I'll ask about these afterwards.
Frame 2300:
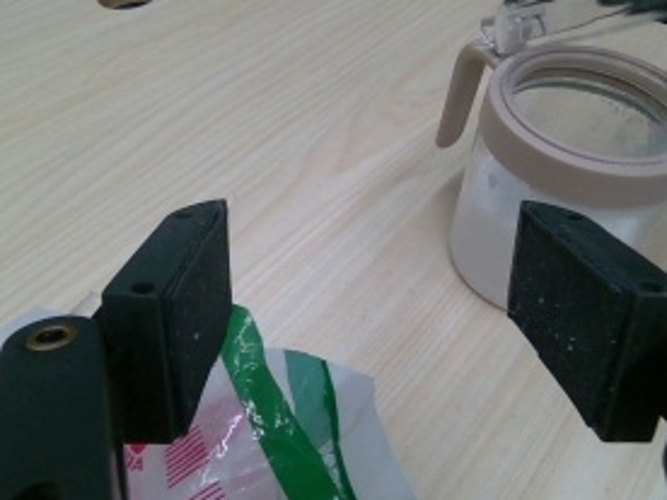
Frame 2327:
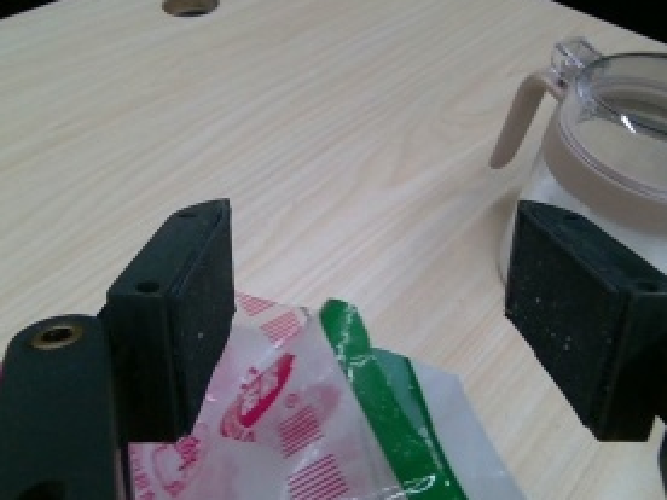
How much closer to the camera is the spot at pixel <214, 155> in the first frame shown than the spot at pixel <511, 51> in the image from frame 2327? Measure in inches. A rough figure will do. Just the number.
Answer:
4
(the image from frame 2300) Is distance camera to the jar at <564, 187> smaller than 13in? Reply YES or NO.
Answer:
YES
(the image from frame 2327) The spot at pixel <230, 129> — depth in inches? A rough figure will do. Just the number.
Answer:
14
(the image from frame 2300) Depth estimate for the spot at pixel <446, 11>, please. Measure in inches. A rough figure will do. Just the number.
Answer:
17
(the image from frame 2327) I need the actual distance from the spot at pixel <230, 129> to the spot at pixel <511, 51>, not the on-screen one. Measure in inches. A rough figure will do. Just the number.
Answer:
9
